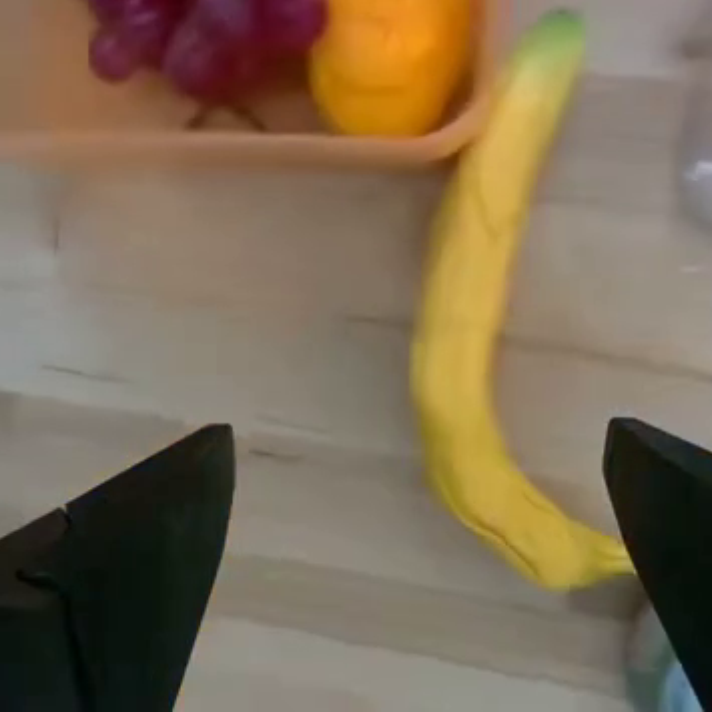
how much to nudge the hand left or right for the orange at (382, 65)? 0.3 inches to the left
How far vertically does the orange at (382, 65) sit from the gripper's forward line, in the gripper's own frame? 2.6 inches up
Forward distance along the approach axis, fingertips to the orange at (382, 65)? approximately 4.4 inches
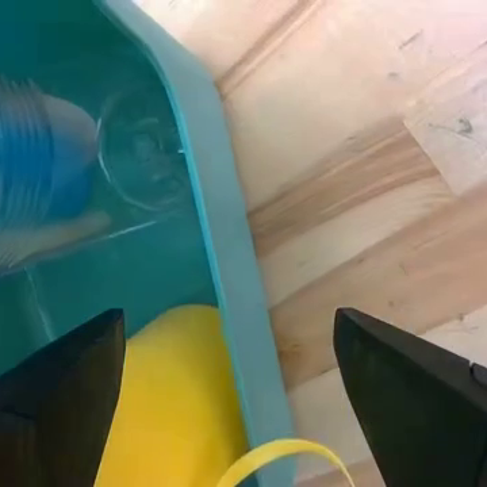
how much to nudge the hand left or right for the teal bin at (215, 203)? 0.1 inches to the left
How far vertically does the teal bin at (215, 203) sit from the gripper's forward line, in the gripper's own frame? 0.8 inches up
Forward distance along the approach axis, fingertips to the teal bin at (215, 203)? approximately 1.5 inches
